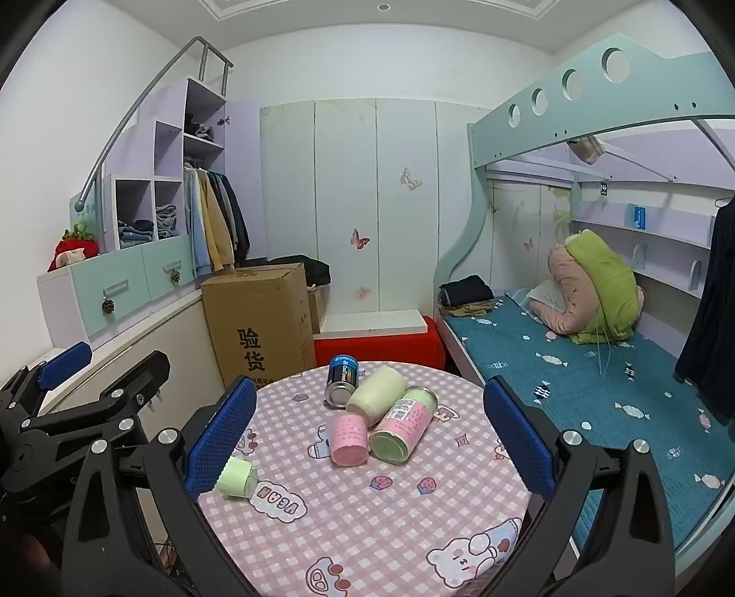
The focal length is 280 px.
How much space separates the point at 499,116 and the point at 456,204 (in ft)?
2.237

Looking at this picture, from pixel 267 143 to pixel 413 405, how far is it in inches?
70.65

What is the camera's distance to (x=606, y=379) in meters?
0.846

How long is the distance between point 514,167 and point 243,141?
1.794 meters

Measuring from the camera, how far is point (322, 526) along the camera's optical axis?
0.274m

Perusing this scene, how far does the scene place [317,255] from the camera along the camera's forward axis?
1.803 m

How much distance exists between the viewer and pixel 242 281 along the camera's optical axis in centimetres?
110.8

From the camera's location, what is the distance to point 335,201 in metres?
1.708

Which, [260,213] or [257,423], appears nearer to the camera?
[257,423]

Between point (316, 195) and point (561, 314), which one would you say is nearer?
point (561, 314)

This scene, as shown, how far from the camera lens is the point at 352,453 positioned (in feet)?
1.220

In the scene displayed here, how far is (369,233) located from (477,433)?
1.507 m

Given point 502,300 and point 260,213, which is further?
point 502,300

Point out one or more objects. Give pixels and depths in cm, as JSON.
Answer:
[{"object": "green-lidded can", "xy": [401, 424], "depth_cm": 38.6}]

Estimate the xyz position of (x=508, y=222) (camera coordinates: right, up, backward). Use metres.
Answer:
(0.969, 0.522, -1.739)

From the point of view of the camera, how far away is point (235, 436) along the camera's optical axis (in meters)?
0.086

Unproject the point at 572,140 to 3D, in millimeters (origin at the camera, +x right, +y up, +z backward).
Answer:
(708, 547, -672)

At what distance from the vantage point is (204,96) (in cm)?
118.7
